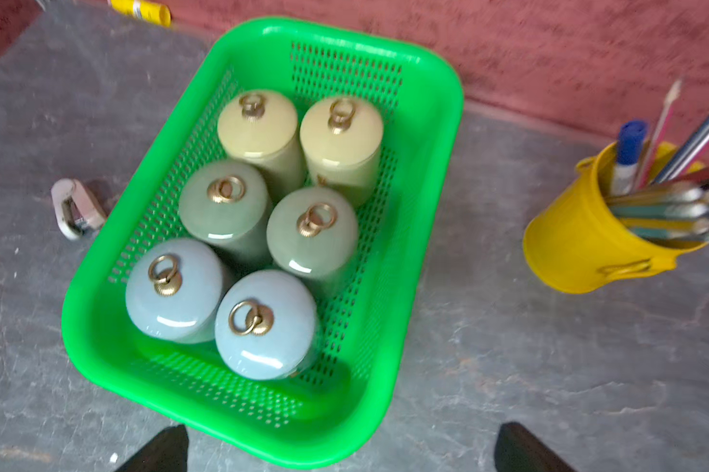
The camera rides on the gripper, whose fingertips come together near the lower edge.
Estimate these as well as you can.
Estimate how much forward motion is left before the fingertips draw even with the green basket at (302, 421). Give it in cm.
11.5cm
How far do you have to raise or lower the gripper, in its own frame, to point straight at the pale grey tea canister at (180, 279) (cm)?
down 4.2cm
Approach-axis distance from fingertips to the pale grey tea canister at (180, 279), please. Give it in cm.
16.6cm
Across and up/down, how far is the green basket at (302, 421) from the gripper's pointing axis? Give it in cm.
left 2.8cm, down 13.3cm
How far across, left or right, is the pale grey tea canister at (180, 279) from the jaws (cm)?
left 12.9cm
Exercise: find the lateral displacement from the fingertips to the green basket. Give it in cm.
left 2.8cm
